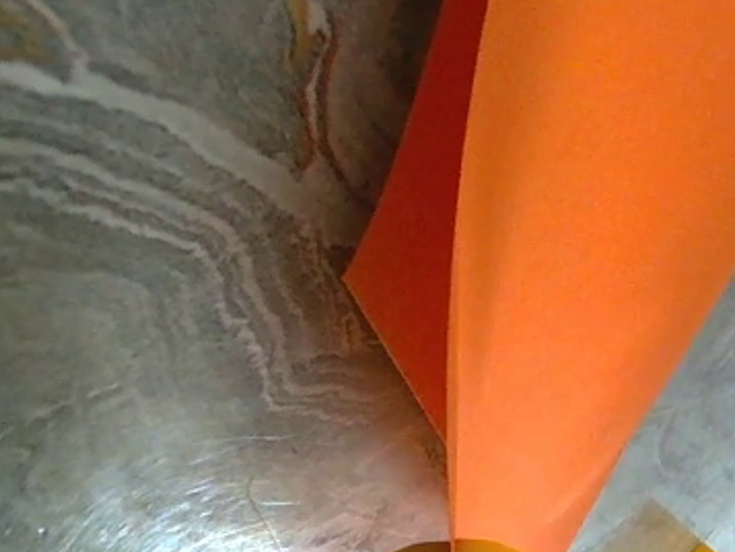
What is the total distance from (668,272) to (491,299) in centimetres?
5.3

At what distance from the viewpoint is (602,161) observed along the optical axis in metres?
0.088

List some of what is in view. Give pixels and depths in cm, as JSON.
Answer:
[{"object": "paper", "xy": [696, 97], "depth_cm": 9.6}]

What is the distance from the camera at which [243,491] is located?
8.8 centimetres

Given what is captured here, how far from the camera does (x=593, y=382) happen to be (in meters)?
0.128

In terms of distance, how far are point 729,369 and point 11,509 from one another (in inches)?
7.32

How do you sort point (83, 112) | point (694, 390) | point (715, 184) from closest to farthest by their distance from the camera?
point (83, 112) → point (715, 184) → point (694, 390)

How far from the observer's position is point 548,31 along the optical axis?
0.224 ft

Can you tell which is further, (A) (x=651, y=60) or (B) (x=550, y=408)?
(B) (x=550, y=408)

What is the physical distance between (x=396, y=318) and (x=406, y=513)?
0.179 ft

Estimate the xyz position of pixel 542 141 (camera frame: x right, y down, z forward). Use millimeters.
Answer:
(17, -13, 77)

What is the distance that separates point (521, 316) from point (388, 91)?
0.038 metres

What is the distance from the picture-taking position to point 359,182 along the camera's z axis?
2.79 inches

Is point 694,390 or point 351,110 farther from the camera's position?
point 694,390

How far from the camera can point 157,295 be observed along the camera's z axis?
0.209 feet

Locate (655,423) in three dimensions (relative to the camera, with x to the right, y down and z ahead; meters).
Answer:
(0.069, 0.035, 0.187)

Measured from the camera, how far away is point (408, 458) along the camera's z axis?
109 mm

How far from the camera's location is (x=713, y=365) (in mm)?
193
